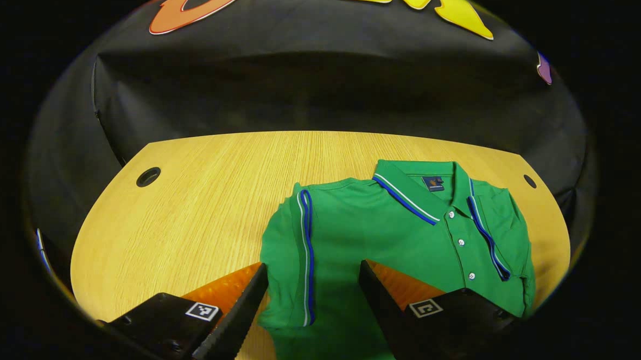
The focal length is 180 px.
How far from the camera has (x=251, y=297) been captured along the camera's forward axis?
8.1 centimetres

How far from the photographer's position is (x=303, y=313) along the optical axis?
94 mm

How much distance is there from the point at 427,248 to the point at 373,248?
0.061 metres

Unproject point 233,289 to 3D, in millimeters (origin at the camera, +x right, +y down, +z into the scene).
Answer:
(-54, 79, 79)

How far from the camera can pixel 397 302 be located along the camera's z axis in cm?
6.4

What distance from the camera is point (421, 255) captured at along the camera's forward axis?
0.133 meters

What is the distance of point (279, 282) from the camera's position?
11.6 centimetres

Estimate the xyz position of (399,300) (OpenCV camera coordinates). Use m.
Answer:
(0.045, 0.074, 0.065)

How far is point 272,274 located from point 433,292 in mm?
123

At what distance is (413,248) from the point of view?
5.47 inches

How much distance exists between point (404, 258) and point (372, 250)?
3.4 centimetres

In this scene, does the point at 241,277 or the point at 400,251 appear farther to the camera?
the point at 400,251

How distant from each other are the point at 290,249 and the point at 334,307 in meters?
0.070

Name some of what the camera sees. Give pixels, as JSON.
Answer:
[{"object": "pale wooden worktop", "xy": [191, 205]}, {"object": "green polo shirt", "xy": [397, 232]}]

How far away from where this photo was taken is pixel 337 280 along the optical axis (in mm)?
121

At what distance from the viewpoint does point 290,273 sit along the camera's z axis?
0.123 meters
